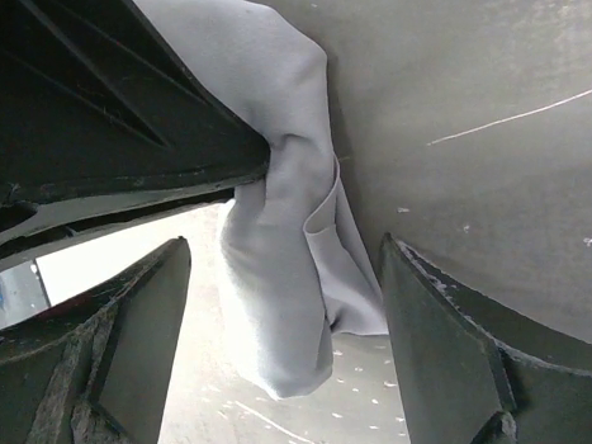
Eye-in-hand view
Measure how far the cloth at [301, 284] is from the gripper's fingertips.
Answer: 0.4 in.
